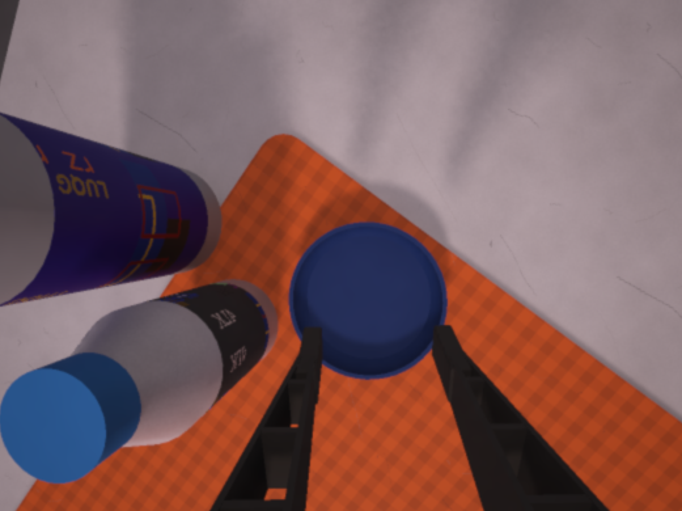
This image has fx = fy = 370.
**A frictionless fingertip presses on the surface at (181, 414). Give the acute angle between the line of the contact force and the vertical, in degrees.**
63°.

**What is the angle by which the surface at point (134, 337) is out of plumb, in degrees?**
27°.

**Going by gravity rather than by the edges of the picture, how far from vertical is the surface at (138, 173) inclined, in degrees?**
0°.

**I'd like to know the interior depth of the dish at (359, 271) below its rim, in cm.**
1 cm.

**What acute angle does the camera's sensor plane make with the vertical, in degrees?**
81°.

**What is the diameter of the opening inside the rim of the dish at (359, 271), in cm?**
7 cm.

